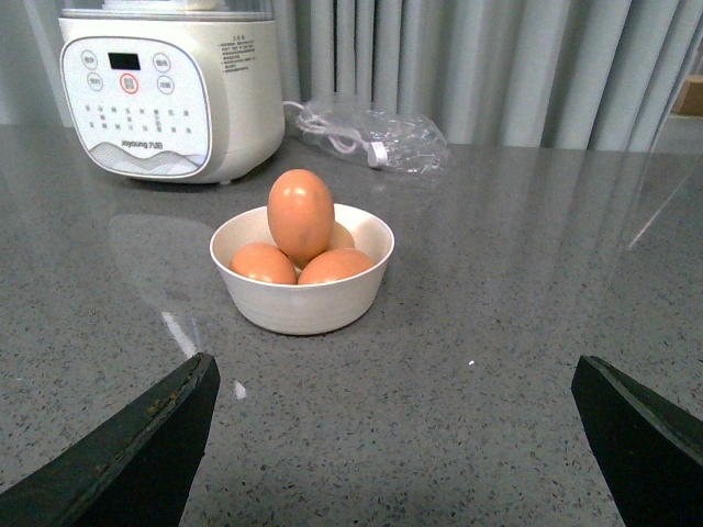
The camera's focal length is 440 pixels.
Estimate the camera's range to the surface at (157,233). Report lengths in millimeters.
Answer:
About 393 millimeters.
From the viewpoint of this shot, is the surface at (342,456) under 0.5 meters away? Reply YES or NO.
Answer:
YES.
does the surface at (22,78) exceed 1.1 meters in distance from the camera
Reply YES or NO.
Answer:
NO.
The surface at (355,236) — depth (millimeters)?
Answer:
About 326 millimeters.
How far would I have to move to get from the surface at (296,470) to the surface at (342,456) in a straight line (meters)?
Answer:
About 0.022 meters.
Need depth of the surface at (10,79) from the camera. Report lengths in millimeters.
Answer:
About 709 millimeters.
